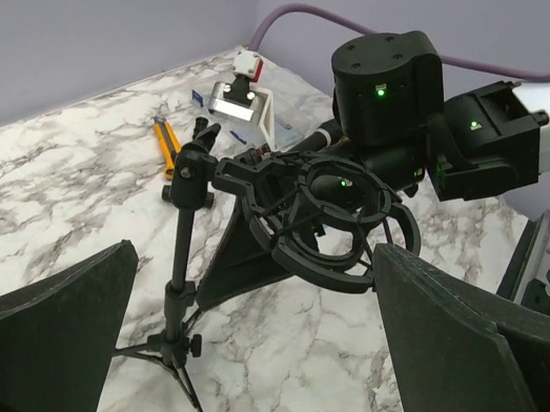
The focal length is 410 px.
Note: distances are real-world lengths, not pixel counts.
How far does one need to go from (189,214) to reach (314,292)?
1.025 ft

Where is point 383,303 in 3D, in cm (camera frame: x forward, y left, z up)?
(13.8, -3.6, -3.3)

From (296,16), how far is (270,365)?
736mm

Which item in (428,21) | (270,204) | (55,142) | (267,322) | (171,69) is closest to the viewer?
(270,204)

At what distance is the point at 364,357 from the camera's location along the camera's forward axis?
48.9 centimetres

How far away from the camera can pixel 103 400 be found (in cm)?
39.5

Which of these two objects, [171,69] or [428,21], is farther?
[171,69]

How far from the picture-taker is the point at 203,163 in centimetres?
23.4

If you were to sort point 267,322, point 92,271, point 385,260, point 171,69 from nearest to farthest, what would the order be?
point 92,271 → point 385,260 → point 267,322 → point 171,69

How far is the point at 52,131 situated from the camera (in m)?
0.632

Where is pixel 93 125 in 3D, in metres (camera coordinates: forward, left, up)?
(0.663, 0.295, 0.130)

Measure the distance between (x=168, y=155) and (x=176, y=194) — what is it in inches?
16.01

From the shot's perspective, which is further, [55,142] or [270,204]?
[55,142]

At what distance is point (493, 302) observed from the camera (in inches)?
3.58

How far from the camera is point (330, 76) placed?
35.40 inches

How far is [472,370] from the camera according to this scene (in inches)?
3.14

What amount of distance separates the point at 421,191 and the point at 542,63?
0.917 ft

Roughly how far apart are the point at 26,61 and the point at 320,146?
1.548 ft

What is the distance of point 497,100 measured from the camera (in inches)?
12.19

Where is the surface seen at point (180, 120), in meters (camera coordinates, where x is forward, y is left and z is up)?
(0.722, 0.166, 0.151)

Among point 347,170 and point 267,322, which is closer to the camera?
point 347,170

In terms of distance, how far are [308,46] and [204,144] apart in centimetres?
74.5

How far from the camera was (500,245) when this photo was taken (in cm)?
68.5
